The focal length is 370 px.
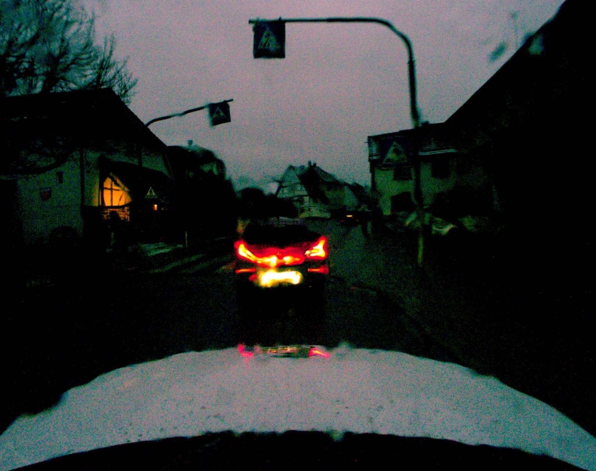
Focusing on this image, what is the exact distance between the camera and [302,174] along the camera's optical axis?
76.0 m

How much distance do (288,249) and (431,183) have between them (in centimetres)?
2896

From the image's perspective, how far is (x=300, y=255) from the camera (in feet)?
21.1

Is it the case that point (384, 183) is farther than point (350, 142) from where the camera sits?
Yes

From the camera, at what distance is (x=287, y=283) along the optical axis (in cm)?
634

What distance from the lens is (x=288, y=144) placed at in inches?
249

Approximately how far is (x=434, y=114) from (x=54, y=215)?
20867 millimetres

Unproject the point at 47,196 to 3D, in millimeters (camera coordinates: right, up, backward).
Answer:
(-14319, 2183, -20484)

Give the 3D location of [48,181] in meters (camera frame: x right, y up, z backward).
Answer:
(-14.37, 3.06, -20.51)

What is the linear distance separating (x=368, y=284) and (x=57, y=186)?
20.1 m

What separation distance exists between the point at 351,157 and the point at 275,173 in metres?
3.41

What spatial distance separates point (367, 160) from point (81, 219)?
17.8 m

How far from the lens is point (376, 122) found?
888cm

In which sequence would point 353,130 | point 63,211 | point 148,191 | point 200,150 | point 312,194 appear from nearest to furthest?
point 353,130 < point 148,191 < point 63,211 < point 200,150 < point 312,194

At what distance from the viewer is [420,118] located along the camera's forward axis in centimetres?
871

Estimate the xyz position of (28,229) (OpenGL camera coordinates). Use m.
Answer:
(-15.62, 0.35, -20.80)

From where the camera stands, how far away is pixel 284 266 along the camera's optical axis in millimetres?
6379

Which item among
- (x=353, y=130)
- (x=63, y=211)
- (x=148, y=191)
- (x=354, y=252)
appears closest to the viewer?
(x=353, y=130)

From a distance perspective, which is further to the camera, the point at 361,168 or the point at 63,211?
the point at 63,211

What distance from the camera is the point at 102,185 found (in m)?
21.8

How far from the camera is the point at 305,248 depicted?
649 centimetres

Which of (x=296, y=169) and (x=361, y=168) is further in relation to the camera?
(x=296, y=169)

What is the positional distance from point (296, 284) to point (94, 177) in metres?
19.3
